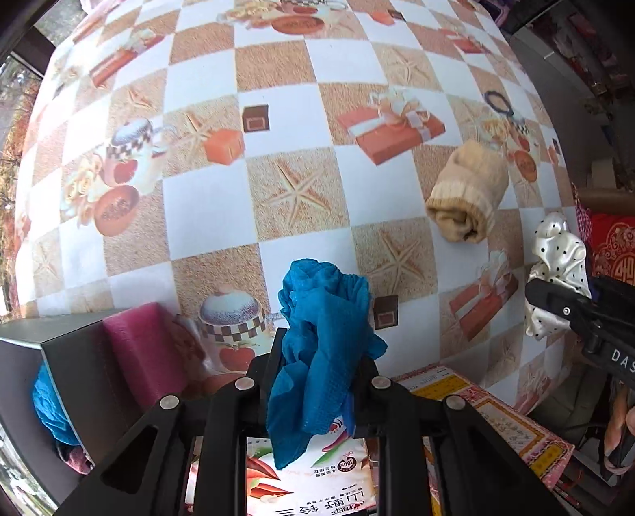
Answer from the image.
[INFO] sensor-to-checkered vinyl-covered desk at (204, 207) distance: 160 millimetres
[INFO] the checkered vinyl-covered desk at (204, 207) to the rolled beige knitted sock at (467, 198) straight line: 176 millimetres
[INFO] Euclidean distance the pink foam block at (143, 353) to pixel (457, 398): 162 millimetres
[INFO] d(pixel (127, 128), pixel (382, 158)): 219 millimetres
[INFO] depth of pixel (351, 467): 111 millimetres
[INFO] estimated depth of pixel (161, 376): 121 millimetres
